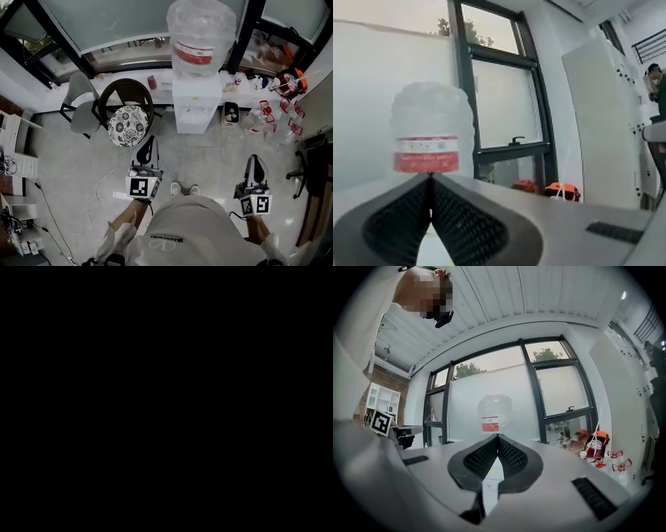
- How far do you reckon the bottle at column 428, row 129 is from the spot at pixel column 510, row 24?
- The vector from the bottle at column 428, row 129 to the spot at pixel column 510, row 24 has a length of 75.2 inches.
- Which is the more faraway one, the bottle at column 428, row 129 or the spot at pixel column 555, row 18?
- Seen from the camera, of the bottle at column 428, row 129 and the spot at pixel column 555, row 18 the further one is the spot at pixel column 555, row 18.
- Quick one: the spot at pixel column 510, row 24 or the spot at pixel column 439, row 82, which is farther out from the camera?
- Of the pair the spot at pixel column 439, row 82 and the spot at pixel column 510, row 24, the one farther out is the spot at pixel column 510, row 24.
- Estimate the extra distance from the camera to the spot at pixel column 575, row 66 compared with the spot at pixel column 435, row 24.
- Behind the spot at pixel column 435, row 24, at a greater camera distance, sits the spot at pixel column 575, row 66, by 14.7 inches.
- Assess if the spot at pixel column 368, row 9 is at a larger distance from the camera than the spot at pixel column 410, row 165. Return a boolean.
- True
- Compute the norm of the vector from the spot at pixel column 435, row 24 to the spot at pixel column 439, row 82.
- The segment joining the spot at pixel column 435, row 24 and the spot at pixel column 439, row 82 has a length of 21.6 inches.
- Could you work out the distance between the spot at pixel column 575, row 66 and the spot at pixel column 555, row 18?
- Measured in 3D, the distance from the spot at pixel column 575, row 66 to the spot at pixel column 555, row 18 is 30.7 inches.
